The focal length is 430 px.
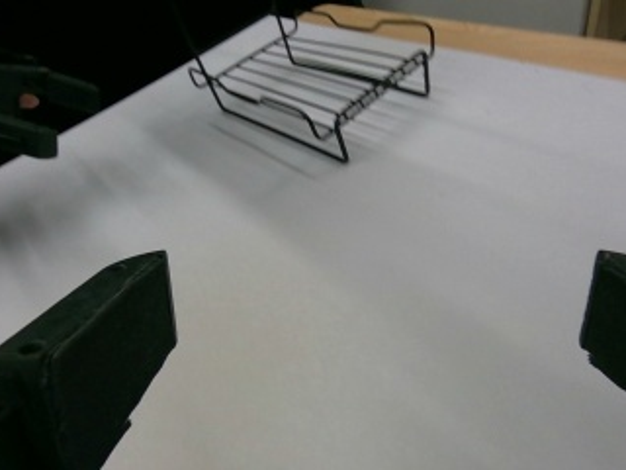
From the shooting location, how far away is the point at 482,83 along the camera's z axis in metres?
0.367

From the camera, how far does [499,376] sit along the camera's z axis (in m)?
0.196

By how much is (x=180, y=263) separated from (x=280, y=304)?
0.095m

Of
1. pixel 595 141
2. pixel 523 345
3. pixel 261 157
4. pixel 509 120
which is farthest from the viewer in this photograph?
pixel 261 157

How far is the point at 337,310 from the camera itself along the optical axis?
24.9cm

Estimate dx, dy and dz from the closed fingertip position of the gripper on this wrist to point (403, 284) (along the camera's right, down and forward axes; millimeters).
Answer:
(38, 23, 136)

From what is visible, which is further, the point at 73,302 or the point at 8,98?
the point at 8,98

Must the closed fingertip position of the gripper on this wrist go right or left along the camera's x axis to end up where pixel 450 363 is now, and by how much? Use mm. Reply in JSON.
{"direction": "right", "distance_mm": 53}

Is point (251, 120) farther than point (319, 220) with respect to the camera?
Yes

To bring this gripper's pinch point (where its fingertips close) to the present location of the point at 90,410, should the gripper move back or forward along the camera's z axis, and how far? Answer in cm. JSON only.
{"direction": "back", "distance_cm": 4.5}

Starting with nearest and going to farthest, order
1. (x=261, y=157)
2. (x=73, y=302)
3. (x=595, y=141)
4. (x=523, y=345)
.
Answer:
(x=73, y=302)
(x=523, y=345)
(x=595, y=141)
(x=261, y=157)

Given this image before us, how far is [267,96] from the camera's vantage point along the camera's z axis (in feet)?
1.495

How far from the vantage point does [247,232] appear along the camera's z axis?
31.9 centimetres

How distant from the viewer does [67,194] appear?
43.3cm

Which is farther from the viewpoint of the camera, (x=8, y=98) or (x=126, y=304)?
(x=8, y=98)

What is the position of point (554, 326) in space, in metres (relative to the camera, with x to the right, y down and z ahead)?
(0.120, 0.045, 0.204)

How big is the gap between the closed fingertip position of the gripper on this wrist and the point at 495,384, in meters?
0.126

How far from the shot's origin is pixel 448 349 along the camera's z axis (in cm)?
21.2

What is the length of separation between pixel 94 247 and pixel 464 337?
0.979 ft

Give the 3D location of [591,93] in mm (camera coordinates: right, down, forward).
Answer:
(217, -111, 317)

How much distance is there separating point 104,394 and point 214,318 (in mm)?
205

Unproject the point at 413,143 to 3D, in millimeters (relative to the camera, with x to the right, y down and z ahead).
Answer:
(81, -72, 335)

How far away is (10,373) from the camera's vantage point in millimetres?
59

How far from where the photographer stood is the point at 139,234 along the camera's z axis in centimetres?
35.6

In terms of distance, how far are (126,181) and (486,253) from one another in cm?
33.9

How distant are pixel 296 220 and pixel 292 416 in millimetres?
142

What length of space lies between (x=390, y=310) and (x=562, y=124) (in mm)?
198
